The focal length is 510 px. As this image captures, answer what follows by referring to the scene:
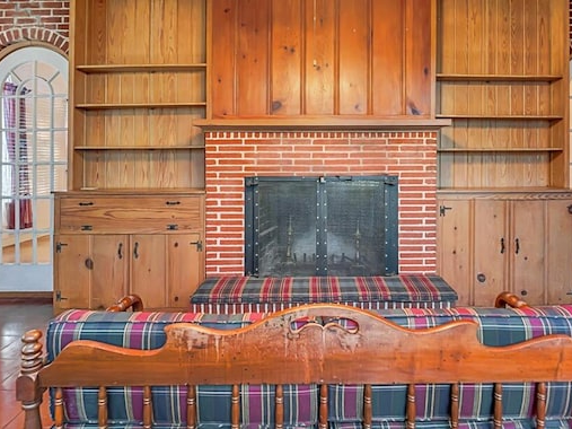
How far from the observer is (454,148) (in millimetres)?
4610

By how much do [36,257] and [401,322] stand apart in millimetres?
4693

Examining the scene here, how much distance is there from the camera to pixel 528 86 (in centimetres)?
469

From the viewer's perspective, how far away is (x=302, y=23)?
427 cm

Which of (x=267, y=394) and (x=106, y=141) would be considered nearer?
(x=267, y=394)

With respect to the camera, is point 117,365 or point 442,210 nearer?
point 117,365

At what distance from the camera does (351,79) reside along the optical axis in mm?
4269

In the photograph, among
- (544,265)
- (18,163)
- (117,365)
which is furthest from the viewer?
(18,163)

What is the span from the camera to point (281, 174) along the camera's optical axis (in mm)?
4286

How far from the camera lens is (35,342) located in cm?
130

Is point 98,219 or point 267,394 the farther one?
point 98,219

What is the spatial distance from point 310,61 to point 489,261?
2.26 meters

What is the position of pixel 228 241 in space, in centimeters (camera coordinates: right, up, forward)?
(-48, -22, 429)

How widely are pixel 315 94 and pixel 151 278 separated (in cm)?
205

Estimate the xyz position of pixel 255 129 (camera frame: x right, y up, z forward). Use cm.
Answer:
(-25, 71, 425)

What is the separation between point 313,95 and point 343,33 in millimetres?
576

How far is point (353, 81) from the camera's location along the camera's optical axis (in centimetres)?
427

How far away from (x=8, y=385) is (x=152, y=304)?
4.62 feet

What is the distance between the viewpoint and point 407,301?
11.4ft

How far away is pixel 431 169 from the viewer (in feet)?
14.0

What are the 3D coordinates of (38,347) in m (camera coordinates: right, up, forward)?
(-0.61, -0.33, 1.30)

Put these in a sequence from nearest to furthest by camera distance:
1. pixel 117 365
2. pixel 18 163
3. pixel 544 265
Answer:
1. pixel 117 365
2. pixel 544 265
3. pixel 18 163

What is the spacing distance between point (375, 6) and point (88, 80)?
2650mm
